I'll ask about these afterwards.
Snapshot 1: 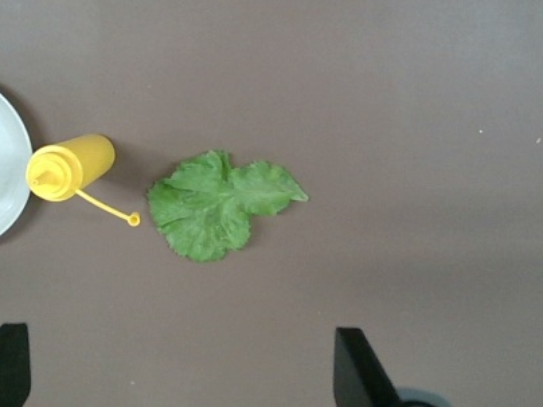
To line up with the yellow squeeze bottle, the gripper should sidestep left.
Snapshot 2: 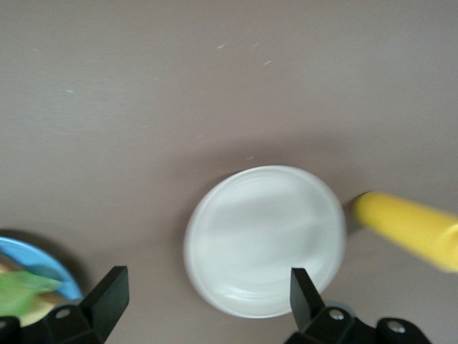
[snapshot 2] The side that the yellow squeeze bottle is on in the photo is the right.
